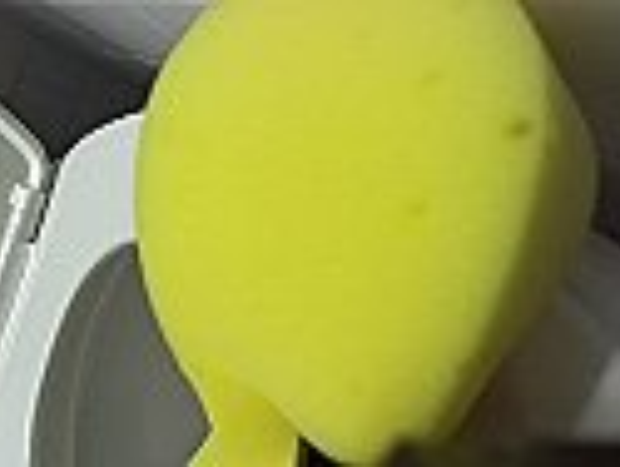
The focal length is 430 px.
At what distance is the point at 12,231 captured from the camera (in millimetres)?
333

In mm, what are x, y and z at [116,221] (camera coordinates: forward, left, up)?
(290, 134, 9)

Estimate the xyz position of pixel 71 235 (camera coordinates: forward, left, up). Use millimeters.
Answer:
(314, 181, -2)

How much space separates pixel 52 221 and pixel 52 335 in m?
0.091

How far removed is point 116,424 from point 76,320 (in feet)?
0.310

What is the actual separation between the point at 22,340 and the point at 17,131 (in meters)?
0.166

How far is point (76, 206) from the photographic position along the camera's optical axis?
31.8 cm

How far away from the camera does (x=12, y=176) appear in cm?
33.8

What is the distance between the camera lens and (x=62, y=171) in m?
0.338

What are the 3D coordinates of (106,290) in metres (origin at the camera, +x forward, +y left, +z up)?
(0.321, 0.157, -0.044)

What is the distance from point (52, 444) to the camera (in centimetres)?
31.2

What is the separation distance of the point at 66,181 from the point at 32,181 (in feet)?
0.131

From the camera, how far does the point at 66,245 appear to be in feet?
1.035

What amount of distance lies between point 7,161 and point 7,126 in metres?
0.030

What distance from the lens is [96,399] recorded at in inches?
13.33

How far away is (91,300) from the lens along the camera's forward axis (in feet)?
1.047

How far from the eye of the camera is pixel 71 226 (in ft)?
1.038
